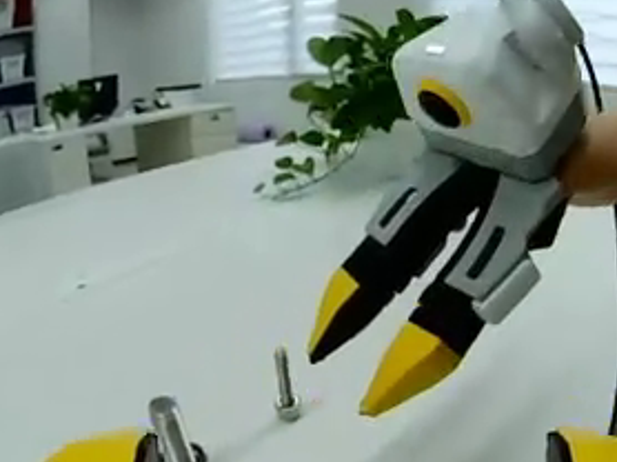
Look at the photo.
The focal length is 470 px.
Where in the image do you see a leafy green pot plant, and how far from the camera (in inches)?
column 360, row 89, 37 inches
